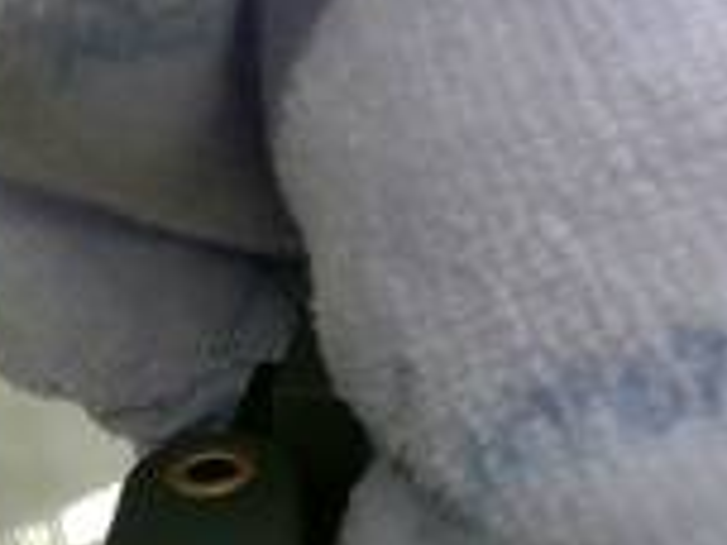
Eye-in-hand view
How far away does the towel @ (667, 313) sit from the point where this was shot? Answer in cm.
5.9 cm
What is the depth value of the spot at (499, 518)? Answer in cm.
6.0 cm
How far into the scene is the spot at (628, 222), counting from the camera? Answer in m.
0.059 m
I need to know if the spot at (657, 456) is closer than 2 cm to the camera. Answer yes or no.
no
